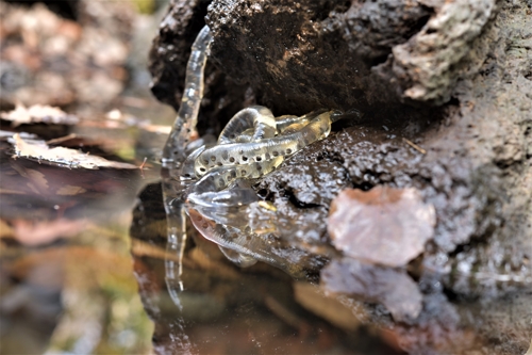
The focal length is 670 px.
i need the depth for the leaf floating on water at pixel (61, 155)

I'd say 0.31 m.

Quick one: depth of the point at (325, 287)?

Estimated at 0.20 m.

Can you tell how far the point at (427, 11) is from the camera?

It's 0.23 m away.

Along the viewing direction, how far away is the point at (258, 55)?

That's 0.29 m.

